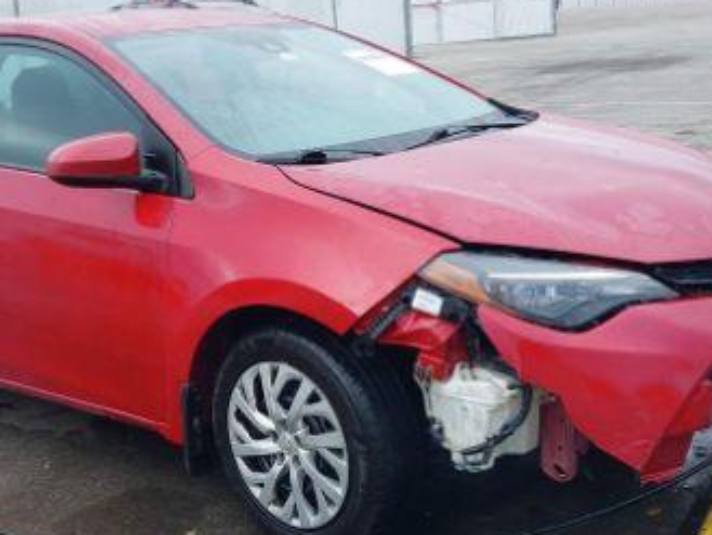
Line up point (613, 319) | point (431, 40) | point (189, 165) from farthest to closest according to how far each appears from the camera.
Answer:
1. point (431, 40)
2. point (189, 165)
3. point (613, 319)

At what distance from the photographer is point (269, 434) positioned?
3.69m

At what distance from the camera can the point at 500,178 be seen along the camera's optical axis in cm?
368

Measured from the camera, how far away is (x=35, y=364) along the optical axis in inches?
171

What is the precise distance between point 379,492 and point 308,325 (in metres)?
0.53

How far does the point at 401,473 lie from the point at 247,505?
2.13 ft

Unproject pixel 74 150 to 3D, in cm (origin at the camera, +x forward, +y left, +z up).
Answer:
(374, 88, 37)

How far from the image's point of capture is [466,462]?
11.1ft

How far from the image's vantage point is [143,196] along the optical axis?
391 cm

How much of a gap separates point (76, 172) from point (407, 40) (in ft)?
70.6

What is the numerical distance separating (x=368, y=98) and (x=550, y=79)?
1741 centimetres

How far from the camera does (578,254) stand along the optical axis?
3.30 m

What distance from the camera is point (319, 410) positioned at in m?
3.53

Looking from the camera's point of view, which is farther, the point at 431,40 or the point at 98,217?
the point at 431,40

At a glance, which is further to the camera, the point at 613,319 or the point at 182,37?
the point at 182,37

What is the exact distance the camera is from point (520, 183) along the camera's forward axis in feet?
12.0

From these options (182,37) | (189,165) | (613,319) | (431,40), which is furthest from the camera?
(431,40)

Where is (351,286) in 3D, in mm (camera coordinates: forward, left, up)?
(3367, 13, -55)

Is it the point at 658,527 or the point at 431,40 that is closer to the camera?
the point at 658,527

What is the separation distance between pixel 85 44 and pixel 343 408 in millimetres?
1718

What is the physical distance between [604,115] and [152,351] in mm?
11866

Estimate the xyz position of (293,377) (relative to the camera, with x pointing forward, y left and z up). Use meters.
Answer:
(3.59, 0.19, -0.33)

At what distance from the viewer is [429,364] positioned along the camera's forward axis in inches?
131
